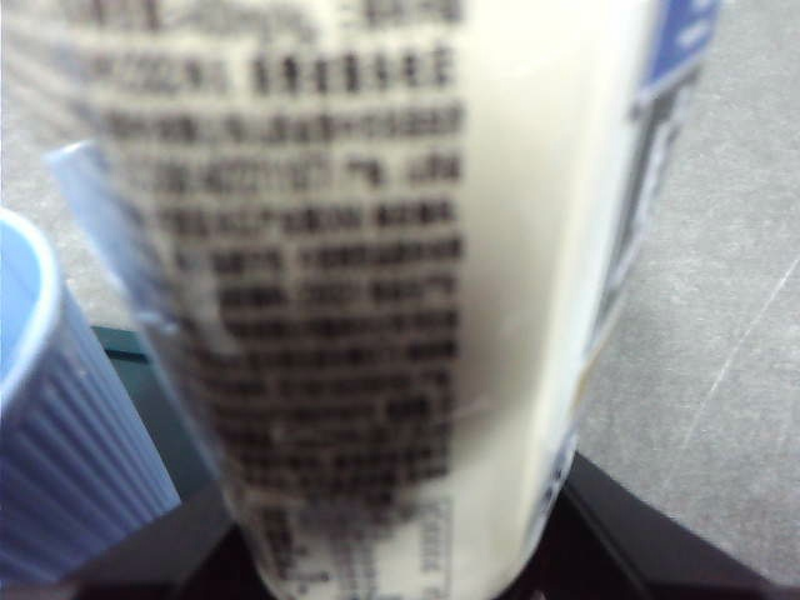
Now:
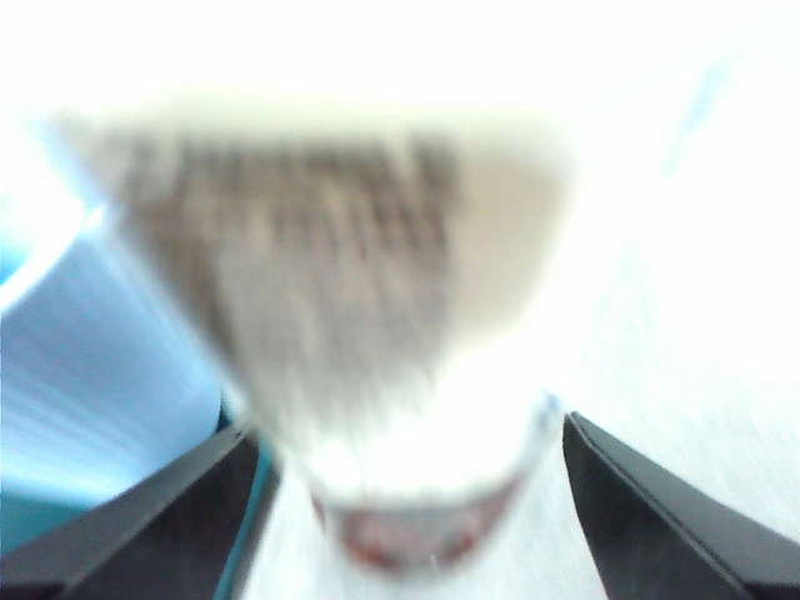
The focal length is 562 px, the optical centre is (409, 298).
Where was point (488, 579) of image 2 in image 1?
out of view
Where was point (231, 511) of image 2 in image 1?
on the gripper
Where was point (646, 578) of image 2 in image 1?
on the gripper
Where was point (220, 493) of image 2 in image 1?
on the gripper
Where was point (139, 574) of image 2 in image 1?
on the gripper
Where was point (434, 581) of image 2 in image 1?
out of view
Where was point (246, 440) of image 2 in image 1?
on the gripper
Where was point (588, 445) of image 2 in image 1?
on the gripper
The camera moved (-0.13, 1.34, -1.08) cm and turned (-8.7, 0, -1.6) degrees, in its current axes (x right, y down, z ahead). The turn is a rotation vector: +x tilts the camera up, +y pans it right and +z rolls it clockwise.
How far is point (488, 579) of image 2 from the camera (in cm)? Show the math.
In image 1: out of view, so can't triangulate
Depth ~ 16.7 cm
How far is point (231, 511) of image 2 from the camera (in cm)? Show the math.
In image 1: it moves with the camera, so can't triangulate
Depth ~ 10.8 cm
